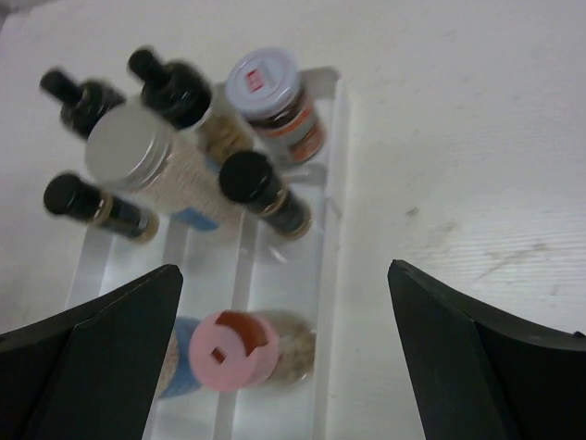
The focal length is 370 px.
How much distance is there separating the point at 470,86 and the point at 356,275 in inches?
8.04

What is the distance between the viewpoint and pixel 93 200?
1.049 ft

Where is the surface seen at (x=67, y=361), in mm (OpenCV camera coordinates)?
(-47, 30, 76)

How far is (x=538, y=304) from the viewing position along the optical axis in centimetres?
26.1

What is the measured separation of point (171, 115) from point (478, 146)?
26.1 centimetres

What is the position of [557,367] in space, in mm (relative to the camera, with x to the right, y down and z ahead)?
(39, 22, 53)

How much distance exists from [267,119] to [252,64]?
4.9 cm

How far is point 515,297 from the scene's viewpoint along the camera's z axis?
0.27 metres

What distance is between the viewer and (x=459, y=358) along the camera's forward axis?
0.09m

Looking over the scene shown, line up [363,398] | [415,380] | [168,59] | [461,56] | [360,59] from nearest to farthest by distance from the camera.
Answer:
[415,380]
[363,398]
[461,56]
[360,59]
[168,59]

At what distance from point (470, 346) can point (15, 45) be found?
2.772 feet

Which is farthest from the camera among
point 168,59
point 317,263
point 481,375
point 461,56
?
point 168,59

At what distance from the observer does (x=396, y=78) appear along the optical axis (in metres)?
0.36

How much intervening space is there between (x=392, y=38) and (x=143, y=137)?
11.20 inches

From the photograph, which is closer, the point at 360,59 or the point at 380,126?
the point at 380,126

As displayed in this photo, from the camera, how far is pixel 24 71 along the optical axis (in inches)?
23.77

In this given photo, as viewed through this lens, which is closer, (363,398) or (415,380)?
(415,380)

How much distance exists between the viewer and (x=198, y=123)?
31.4cm

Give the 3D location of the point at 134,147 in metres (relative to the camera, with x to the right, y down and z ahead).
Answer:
(-0.100, -0.046, 0.230)

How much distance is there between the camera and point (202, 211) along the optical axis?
11.56 inches

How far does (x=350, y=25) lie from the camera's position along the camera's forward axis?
0.40 m

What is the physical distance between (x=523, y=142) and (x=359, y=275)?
177 mm

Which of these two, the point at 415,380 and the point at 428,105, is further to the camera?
the point at 428,105
